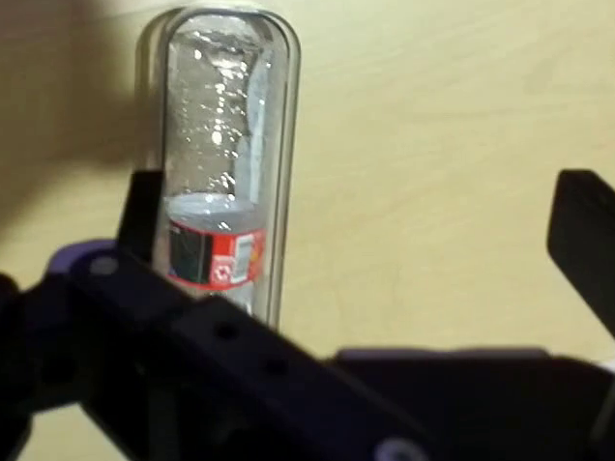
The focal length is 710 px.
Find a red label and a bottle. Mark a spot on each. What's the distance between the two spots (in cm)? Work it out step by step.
Red label: pixel (216, 259), depth ≈ 41.0 cm
Bottle: pixel (229, 95), depth ≈ 40.6 cm
Offset across the image ≈ 9.5 cm
Depth offset = 41.0 − 40.6 = 0.4 cm
Distance = √(offset across the image² + depth offset²) = √(9.5² + 0.4²) = 9.5 cm
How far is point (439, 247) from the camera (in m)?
0.526
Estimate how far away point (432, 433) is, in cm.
7.7
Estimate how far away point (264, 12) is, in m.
0.418
